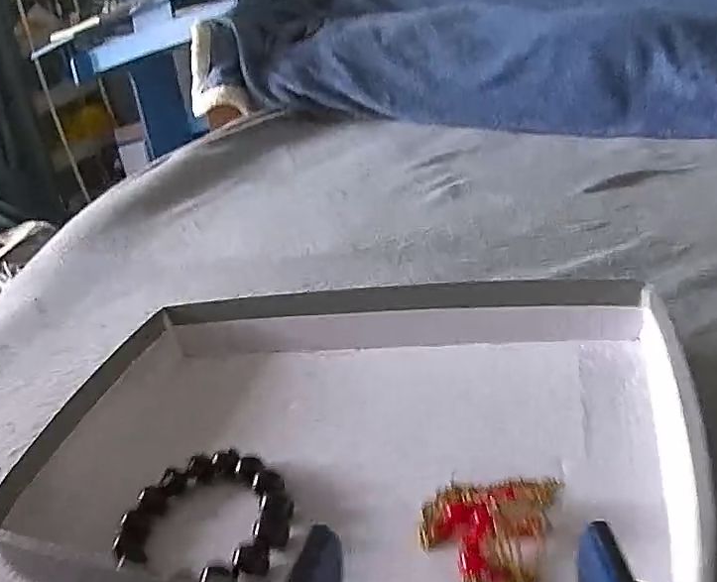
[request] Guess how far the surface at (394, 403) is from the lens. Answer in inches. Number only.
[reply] 11.8
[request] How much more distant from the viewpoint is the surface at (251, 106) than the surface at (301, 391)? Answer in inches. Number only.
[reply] 28.1
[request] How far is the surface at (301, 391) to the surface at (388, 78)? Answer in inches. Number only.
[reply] 29.4
